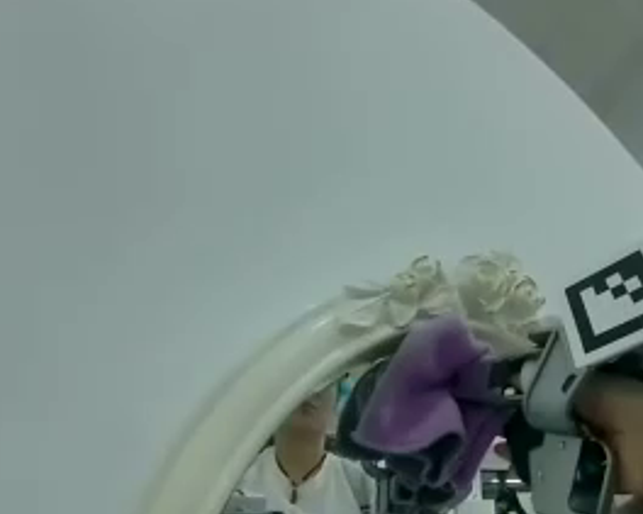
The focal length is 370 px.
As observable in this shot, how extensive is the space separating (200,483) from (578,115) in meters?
1.26

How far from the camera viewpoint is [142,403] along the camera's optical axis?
0.20 m

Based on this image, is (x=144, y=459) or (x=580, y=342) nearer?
(x=580, y=342)

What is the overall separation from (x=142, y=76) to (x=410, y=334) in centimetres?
33.2

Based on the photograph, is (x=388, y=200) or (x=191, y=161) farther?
(x=388, y=200)

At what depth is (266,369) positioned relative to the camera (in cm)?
23.4

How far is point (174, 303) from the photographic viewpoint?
24.1 centimetres

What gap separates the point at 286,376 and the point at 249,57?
346mm

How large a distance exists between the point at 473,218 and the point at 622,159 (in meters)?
1.00

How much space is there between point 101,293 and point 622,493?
1.087ft

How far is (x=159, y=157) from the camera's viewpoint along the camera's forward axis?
0.982 ft

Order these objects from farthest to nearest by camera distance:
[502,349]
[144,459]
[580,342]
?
1. [502,349]
2. [144,459]
3. [580,342]

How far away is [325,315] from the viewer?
26.7 cm

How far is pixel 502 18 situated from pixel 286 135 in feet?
13.21

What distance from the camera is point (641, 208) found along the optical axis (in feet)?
2.55

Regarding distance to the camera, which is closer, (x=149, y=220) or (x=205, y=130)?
(x=149, y=220)

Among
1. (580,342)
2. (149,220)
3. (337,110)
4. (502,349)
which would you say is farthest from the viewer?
(337,110)

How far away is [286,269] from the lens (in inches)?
11.12

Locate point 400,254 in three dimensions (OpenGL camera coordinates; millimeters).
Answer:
(69, 4, -326)

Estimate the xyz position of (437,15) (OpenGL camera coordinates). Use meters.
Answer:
(0.236, 0.595, -0.832)

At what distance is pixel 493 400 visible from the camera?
232mm

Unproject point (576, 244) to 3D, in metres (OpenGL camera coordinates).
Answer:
(0.376, 0.037, -0.478)

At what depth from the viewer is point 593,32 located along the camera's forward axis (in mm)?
2966
